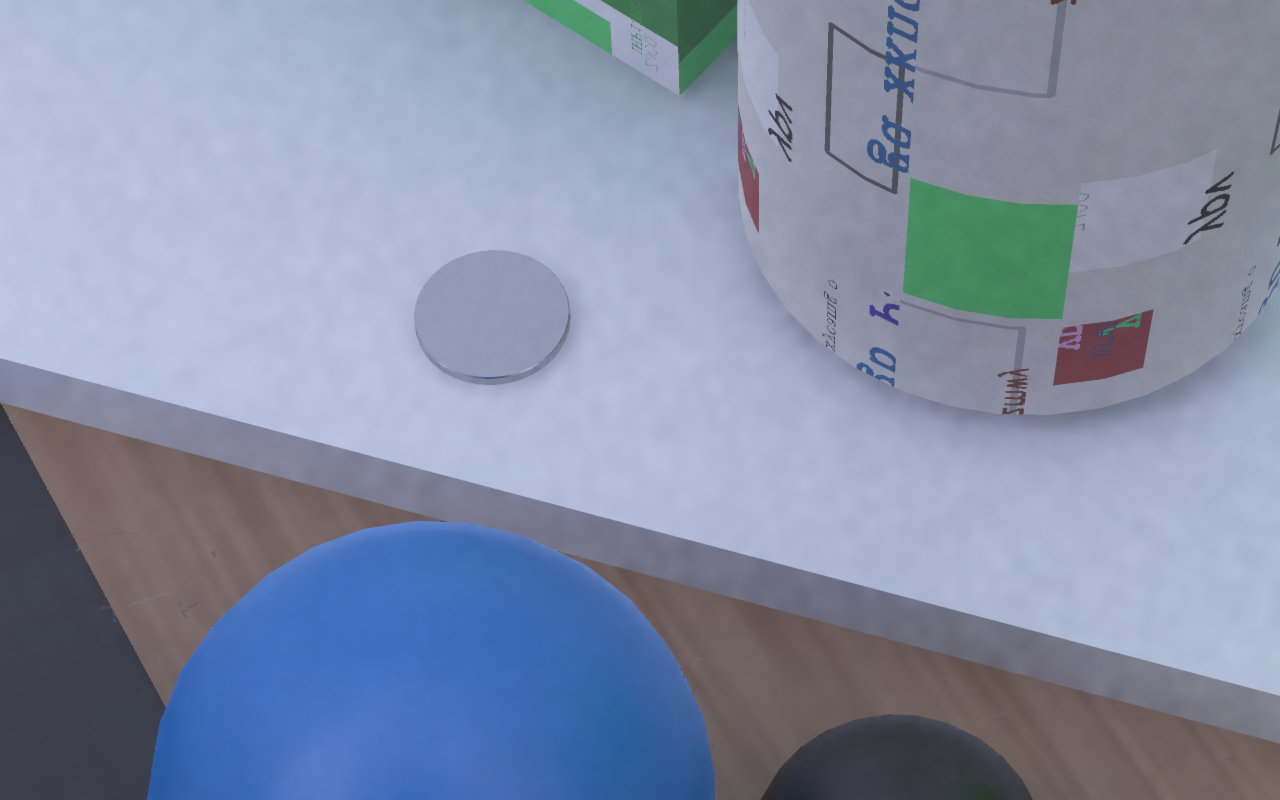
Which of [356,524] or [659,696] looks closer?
[659,696]

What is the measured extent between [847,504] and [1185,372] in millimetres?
52

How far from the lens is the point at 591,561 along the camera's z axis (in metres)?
0.488

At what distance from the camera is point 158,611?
0.486m

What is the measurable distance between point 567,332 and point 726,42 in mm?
58

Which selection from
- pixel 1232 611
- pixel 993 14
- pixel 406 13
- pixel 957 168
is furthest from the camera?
pixel 406 13

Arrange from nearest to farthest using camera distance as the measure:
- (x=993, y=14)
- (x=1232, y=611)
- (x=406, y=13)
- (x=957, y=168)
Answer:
(x=993, y=14)
(x=957, y=168)
(x=1232, y=611)
(x=406, y=13)

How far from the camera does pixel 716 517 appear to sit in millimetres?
476

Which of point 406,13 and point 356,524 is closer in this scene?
point 356,524

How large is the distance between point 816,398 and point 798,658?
0.038 metres

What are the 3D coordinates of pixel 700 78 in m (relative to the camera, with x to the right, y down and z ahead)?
(0.009, -0.050, 0.519)

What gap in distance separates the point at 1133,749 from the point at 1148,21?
11.5cm

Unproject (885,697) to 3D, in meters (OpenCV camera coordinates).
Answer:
(0.035, 0.042, 0.475)

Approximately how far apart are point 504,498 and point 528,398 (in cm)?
1.6

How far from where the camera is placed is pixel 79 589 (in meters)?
0.489

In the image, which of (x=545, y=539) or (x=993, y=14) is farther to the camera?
(x=545, y=539)

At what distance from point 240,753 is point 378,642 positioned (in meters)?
0.021

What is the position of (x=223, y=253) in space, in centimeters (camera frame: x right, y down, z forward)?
(-6.3, -2.2, 50.4)

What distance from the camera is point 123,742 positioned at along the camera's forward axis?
47.5 centimetres

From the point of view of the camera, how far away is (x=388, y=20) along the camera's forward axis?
52.7 cm

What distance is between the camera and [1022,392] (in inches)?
18.59

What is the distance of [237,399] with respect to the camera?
1.606 ft

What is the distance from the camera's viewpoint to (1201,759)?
1.536ft
